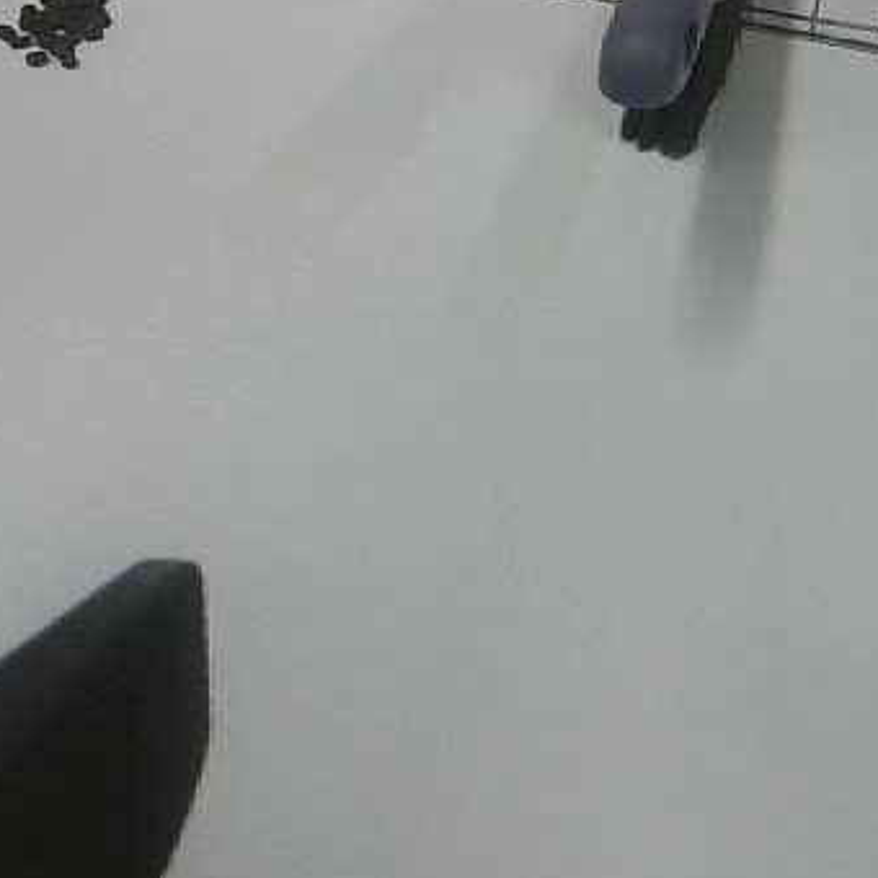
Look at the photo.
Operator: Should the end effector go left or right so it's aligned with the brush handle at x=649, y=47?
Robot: That's right.
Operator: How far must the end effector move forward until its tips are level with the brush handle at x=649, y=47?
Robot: 293 mm ahead.
